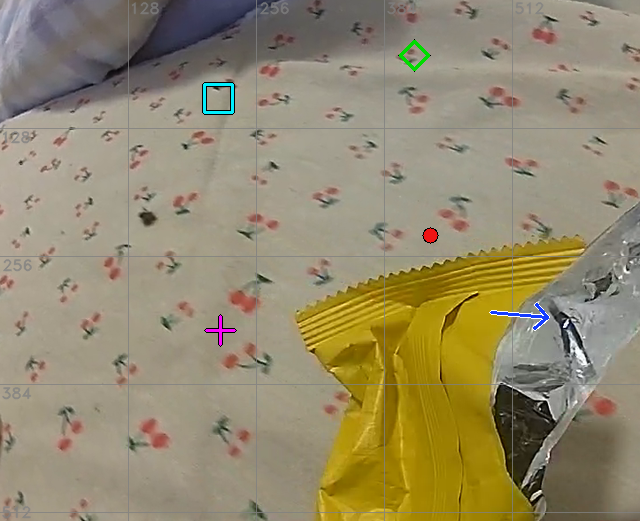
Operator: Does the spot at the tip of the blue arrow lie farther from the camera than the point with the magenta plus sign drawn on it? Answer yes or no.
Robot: No
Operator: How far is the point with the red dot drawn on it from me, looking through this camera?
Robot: 21.1 centimeters
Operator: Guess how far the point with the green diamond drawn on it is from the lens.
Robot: 28.5 centimeters
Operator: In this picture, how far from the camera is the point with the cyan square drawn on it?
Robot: 30.1 centimeters
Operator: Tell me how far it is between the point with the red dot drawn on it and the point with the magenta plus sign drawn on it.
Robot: 8.8 centimeters
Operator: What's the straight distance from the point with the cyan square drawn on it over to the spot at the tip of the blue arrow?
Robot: 25.3 centimeters
